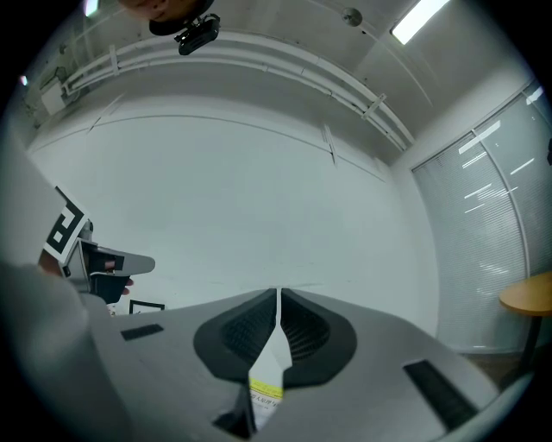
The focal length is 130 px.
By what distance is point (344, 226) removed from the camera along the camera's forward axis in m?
0.839

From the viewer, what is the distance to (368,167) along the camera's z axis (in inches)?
50.88

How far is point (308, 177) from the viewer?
0.869 metres

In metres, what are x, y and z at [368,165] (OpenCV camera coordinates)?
(1.127, -0.720, 1.359)

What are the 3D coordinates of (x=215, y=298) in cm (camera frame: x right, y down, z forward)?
(-27.0, 32.2, 47.9)

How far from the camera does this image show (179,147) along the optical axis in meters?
0.629

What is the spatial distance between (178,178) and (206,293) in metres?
0.598

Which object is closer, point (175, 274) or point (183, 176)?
point (175, 274)

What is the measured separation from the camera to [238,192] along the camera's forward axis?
666mm

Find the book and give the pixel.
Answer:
(266, 393)

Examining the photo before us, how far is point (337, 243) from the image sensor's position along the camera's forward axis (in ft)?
2.546

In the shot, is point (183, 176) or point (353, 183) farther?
point (353, 183)

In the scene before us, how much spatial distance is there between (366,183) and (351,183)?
0.269 metres

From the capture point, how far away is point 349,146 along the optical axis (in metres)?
1.364

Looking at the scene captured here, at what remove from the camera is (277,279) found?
59.2 centimetres

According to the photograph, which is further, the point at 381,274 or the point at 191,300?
the point at 381,274

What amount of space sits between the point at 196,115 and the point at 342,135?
164.6cm

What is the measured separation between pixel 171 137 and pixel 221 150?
0.386m
